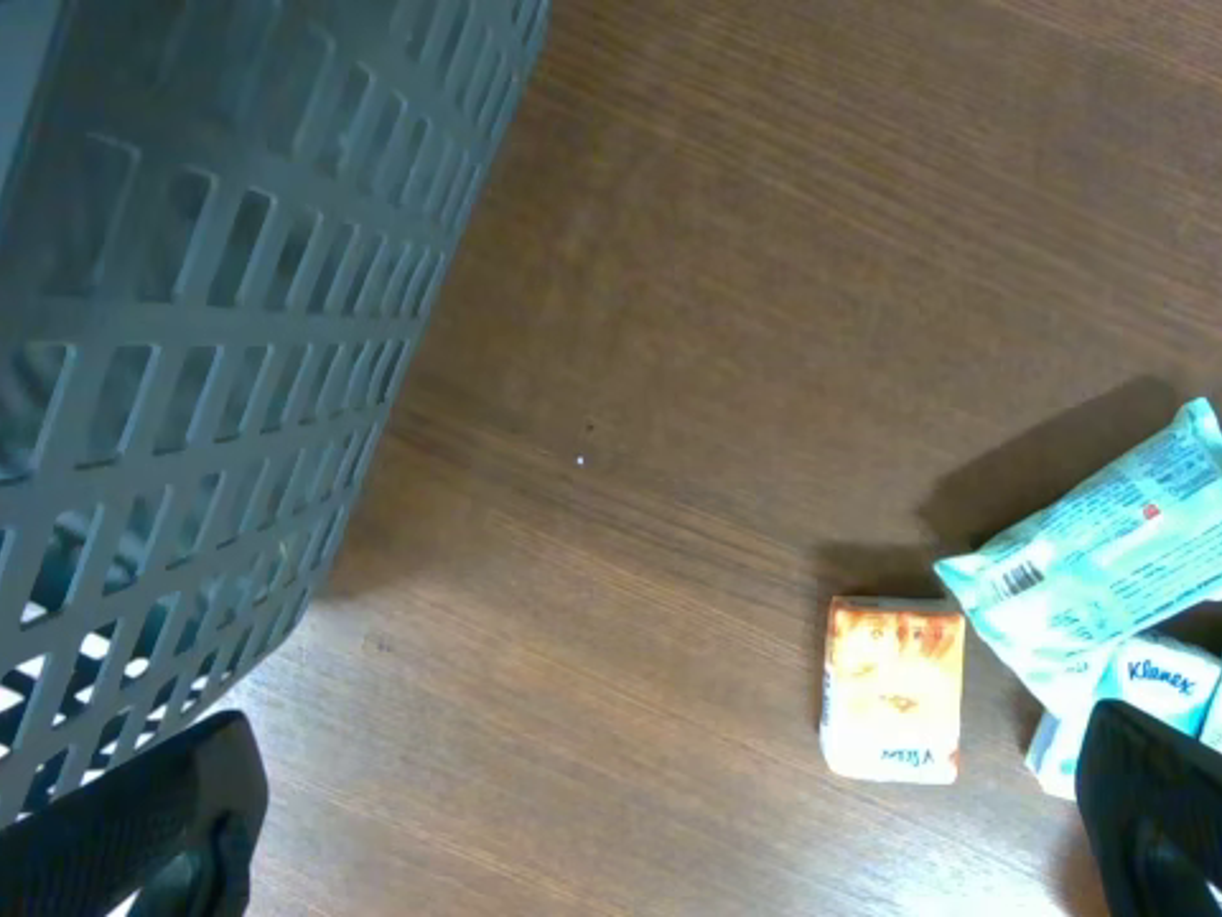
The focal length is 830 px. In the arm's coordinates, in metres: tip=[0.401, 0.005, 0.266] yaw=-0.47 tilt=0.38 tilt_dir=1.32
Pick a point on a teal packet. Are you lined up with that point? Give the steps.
Teal packet: at (1159, 538)
Going straight down, the gripper lands at: (730, 486)
Gap right in the image ≈ 0.166 m
Gap up in the image ≈ -0.012 m
Image right, in the arm's axes = (cos(yaw), sin(yaw)) = (cos(-0.47), sin(-0.47)) = (0.892, -0.453)
Image up, in the arm's axes = (-sin(yaw), cos(yaw)) = (0.453, 0.892)
Move = gap right · image right + gap up · image up = 0.166 · (0.892, -0.453) + (-0.012) · (0.453, 0.892) = (0.143, -0.086) m
Target = tip + move = (0.401, 0.005) + (0.143, -0.086) = (0.544, -0.081) m
Length of the move = √(0.143² + (-0.086)²) = 0.167 m
Lined up (within 0.02 m)? 0.167 ≥ 0.02, so no
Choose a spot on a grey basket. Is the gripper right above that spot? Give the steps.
Grey basket: at (179, 177)
Going straight down, the gripper lands at: (730, 486)
Gap right in the image ≈ -0.101 m
Gap up in the image ≈ 0.082 m
Image right, in the arm's axes = (cos(yaw), sin(yaw)) = (cos(-0.47), sin(-0.47)) = (0.892, -0.453)
Image up, in the arm's axes = (-sin(yaw), cos(yaw)) = (0.453, 0.892)
Move = gap right · image right + gap up · image up = -0.101 · (0.892, -0.453) + 0.082 · (0.453, 0.892) = (-0.053, 0.119) m
Target = tip + move = (0.401, 0.005) + (-0.053, 0.119) = (0.348, 0.124) m
Length of the move = √((-0.053)² + 0.119²) = 0.130 m
Lined up (within 0.02 m)? 0.130 ≥ 0.02, so no
